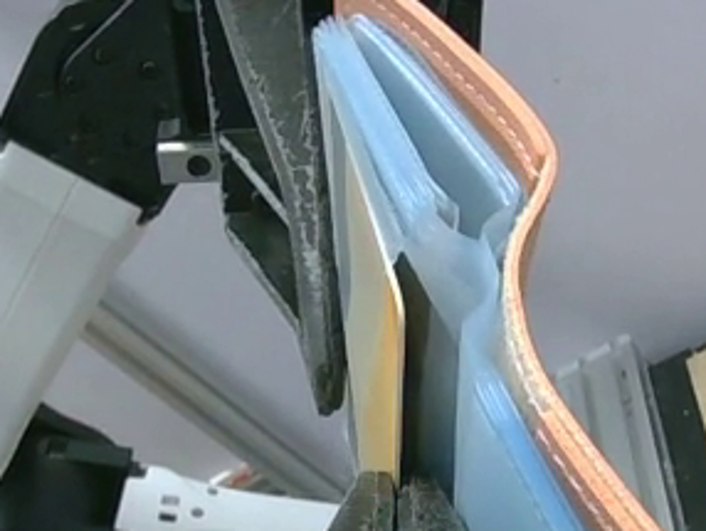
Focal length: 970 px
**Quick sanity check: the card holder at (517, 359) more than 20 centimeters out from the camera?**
No.

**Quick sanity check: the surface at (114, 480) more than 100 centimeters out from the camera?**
No.

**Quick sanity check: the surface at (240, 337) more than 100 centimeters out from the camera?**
No.

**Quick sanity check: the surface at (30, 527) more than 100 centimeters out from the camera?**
No.

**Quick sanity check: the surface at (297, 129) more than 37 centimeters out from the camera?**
No.

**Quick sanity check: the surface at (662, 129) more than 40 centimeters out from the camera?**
Yes.

